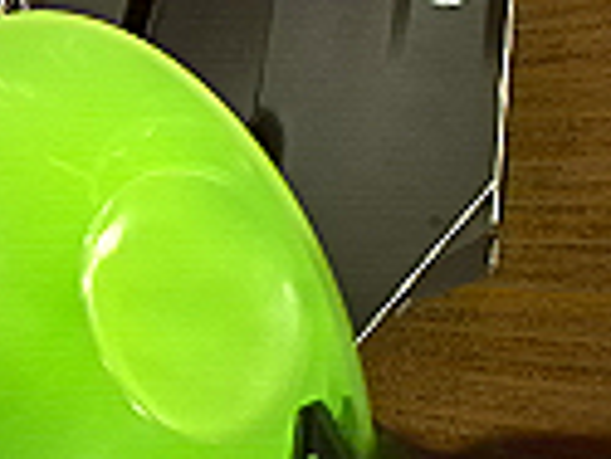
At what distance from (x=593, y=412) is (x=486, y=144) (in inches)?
19.51

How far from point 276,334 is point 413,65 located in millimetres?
350

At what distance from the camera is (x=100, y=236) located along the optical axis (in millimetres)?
171

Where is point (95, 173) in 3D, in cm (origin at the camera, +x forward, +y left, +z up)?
(16.1, 8.0, 2.1)

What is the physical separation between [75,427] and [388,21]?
1.397 feet

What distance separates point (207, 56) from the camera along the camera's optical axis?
0.51m

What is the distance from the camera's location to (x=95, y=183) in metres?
0.16

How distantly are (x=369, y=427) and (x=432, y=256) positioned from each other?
298mm

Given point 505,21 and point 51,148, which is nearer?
point 51,148

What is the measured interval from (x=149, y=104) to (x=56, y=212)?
6.5cm

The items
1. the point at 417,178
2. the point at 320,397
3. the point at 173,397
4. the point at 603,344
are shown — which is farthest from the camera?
the point at 603,344

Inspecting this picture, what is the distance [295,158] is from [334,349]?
1.090 feet

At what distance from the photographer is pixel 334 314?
105 millimetres

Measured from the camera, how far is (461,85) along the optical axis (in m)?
0.41

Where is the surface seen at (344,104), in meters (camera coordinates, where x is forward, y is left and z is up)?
(0.432, -0.037, 0.121)

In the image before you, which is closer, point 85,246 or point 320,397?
point 320,397

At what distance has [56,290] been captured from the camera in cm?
17.1

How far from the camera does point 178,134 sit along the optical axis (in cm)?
14.1

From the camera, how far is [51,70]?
0.432 feet

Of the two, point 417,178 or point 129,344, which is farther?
point 417,178

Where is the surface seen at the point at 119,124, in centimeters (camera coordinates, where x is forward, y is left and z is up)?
(14.7, 6.4, 3.6)

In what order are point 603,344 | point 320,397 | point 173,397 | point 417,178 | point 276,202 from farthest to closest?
point 603,344 → point 417,178 → point 173,397 → point 320,397 → point 276,202

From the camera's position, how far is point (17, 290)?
0.534 ft
